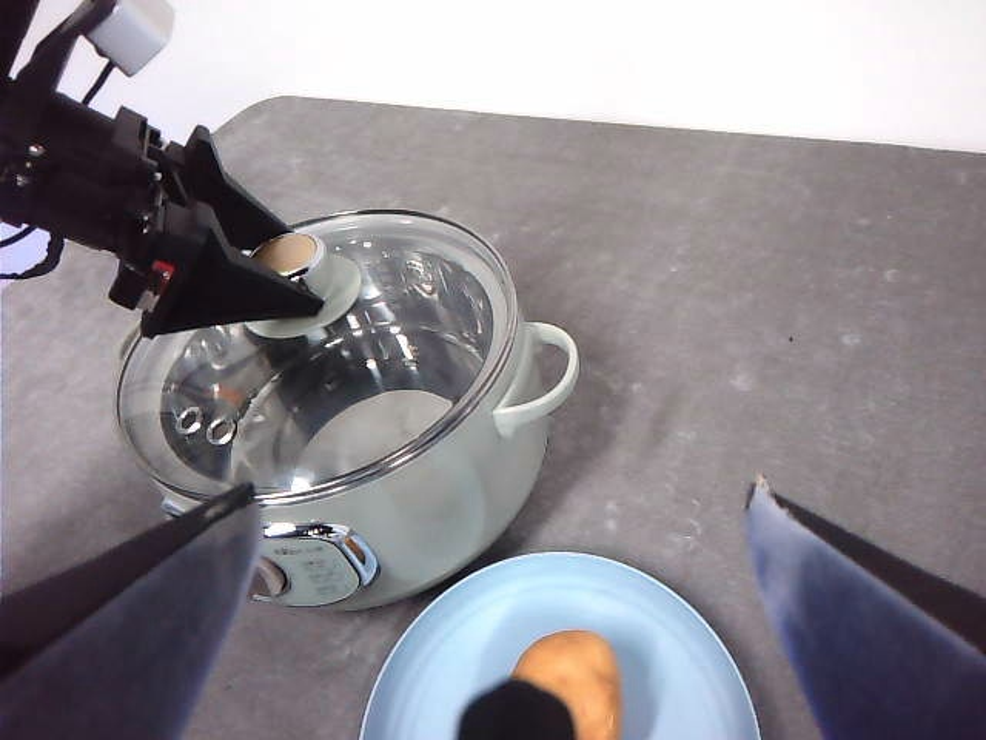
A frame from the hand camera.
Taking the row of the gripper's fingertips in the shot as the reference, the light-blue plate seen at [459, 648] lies below it.
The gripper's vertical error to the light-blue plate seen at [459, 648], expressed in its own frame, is 22.4 cm down.
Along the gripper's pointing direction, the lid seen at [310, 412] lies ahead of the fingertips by 36.4 cm.
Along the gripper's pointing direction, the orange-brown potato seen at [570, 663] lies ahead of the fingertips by 14.6 cm.
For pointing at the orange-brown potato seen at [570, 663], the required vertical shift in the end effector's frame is down.
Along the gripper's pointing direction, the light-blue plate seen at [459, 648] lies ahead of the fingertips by 20.1 cm.
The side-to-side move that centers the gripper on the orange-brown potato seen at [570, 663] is 3.2 cm to the right.
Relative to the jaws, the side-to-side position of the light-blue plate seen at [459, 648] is 2.6 cm to the left.
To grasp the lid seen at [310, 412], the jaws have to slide left.
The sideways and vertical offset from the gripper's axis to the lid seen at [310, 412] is 14.7 cm to the left and 15.0 cm down.
